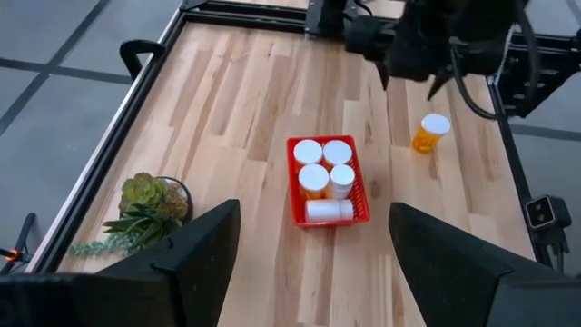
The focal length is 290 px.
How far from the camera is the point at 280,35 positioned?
72.3 centimetres

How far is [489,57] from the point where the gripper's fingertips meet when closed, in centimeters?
33.9

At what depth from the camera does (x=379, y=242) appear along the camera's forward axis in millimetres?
466

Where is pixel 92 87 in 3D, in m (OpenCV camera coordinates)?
(-1.237, -0.486, 1.798)

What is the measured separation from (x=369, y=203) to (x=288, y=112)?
24.3 cm

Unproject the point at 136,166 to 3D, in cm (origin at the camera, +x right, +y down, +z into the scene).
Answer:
(-27.7, 0.0, 52.1)

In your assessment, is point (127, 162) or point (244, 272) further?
point (127, 162)

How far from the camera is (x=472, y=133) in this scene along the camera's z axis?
0.585 m

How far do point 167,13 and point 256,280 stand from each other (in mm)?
2379

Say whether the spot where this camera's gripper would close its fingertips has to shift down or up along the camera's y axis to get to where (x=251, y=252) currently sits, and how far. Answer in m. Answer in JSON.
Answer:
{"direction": "down", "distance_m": 0.114}

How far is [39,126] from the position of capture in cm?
162.3

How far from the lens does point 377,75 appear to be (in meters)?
0.661

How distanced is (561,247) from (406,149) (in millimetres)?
271

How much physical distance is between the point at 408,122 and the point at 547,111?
1754 mm

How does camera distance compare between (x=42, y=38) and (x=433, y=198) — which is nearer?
(x=433, y=198)

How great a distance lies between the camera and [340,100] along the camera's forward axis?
618 millimetres

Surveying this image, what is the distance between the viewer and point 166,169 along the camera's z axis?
0.521 metres

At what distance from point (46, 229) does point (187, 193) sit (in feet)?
4.298

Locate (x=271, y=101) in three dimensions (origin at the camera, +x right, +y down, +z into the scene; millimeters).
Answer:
(-43, -135, 610)

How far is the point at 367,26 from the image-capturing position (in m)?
0.382

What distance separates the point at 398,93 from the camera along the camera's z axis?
2.081 ft

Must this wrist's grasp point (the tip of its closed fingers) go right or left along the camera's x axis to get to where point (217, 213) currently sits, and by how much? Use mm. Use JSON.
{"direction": "left", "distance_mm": 33}

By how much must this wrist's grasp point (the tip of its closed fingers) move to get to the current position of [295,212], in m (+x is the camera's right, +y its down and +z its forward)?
(-0.006, 0.048, 0.323)

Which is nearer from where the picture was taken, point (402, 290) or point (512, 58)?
point (402, 290)

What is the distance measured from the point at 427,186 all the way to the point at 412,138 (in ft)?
0.344

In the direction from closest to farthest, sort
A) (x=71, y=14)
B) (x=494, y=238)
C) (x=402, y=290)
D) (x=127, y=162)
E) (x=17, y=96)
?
1. (x=402, y=290)
2. (x=494, y=238)
3. (x=127, y=162)
4. (x=17, y=96)
5. (x=71, y=14)

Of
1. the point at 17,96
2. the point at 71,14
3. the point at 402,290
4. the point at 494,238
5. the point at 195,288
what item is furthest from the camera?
the point at 71,14
